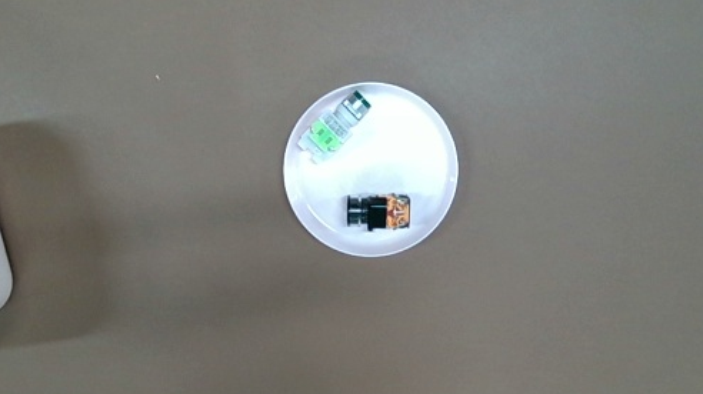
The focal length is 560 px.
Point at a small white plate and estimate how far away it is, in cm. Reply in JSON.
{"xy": [425, 157], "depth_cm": 59.3}
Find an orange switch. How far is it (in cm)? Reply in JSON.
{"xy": [380, 213], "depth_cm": 58.8}
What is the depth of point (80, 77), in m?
0.605
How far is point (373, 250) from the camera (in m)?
0.610
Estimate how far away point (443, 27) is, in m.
0.573
